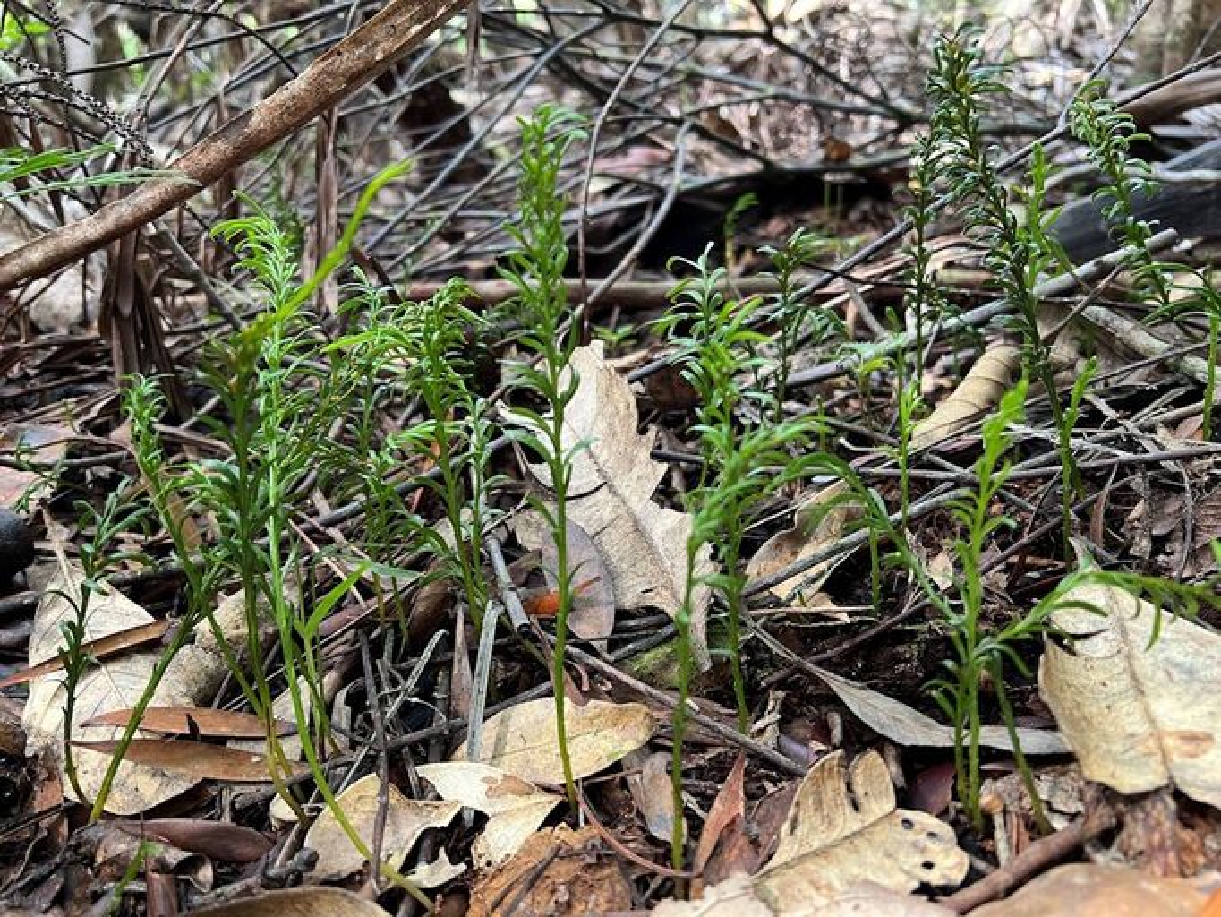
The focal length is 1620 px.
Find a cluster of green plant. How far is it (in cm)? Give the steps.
Position in the image: (260, 489)
Endpoints: (265, 215), (287, 801)
Span in pixels = sqrt((287 - 265)^2 + (801 - 215)^2) = 586 px
Real span: about 18.1 cm
Depth = focal length * real span / span in pixels = 1620 * 18.1 / 586 = 50.0 cm
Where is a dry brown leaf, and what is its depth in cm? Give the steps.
Position in the image: (627, 497)
Endpoints: (573, 353), (702, 668)
Span in pixels = sqrt((702 - 573)^2 + (668 - 353)^2) = 340 px
Real span: about 12.4 cm
Depth = focal length * real span / span in pixels = 1620 * 12.4 / 340 = 59.1 cm
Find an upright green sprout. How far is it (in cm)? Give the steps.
Position in the image: (548, 353)
Endpoints: (537, 111), (575, 805)
Span in pixels = sqrt((575 - 537)^2 + (805 - 111)^2) = 695 px
Real span: about 18.8 cm
Depth = focal length * real span / span in pixels = 1620 * 18.8 / 695 = 43.8 cm
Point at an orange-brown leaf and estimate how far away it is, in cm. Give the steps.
Position in the image: (192, 758)
Endpoints: (72, 744), (299, 771)
Span in pixels = sqrt((299 - 72)^2 + (771 - 744)^2) = 229 px
Real span: about 7.2 cm
Depth = focal length * real span / span in pixels = 1620 * 7.2 / 229 = 50.9 cm
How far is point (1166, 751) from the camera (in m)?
0.437
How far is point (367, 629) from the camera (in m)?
0.566
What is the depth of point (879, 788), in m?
0.458
